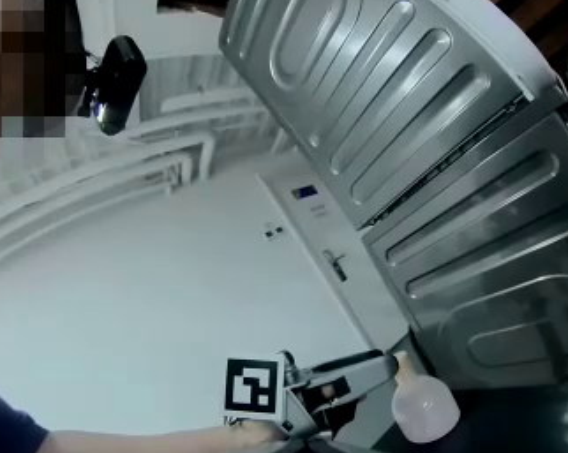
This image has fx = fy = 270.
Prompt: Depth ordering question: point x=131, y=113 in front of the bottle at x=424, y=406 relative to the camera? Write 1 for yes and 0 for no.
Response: 0

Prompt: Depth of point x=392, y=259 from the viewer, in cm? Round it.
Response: 61 cm.

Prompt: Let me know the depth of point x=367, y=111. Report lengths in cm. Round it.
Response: 56 cm.

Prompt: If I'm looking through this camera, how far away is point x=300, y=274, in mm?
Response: 2205 mm.

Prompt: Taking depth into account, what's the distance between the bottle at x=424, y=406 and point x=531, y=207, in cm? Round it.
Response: 37 cm.

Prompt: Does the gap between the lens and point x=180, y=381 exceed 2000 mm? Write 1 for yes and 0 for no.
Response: 0

